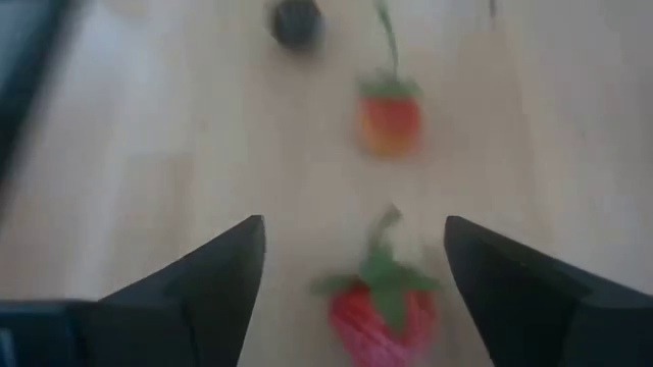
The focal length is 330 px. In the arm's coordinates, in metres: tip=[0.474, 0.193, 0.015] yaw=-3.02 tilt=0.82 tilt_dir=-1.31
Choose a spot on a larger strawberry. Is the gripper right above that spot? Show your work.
Larger strawberry: at (383, 305)
Spot straight below the gripper: (360, 250)
Gap right in the image ≈ 0.007 m
Gap up in the image ≈ -0.020 m
Image right, in the arm's axes = (cos(yaw), sin(yaw)) = (cos(-3.02), sin(-3.02)) = (-0.993, -0.121)
Image up, in the arm's axes = (-sin(yaw), cos(yaw)) = (0.121, -0.993)
Move = gap right × image right + gap up × image up = 0.007 × (-0.993, -0.121) + (-0.020) × (0.121, -0.993) = (-0.009, 0.019) m
New position = tip + move = (0.474, 0.193) + (-0.009, 0.019) = (0.465, 0.212) m
Length of the move = √((-0.009)² + 0.019²) = 0.021 m
Lined up (within 0.02 m)? 0.021 ≥ 0.02, so no
